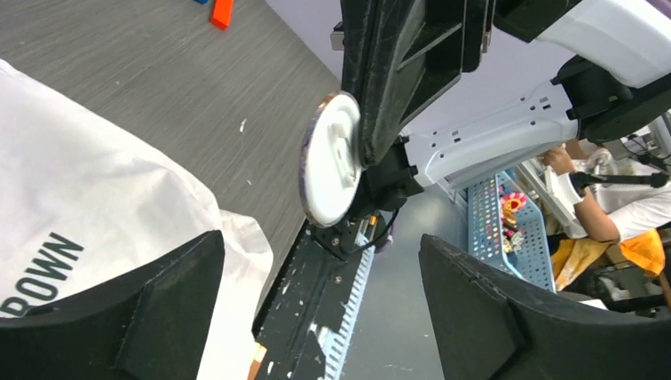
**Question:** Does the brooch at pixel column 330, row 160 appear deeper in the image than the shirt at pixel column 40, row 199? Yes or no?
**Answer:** No

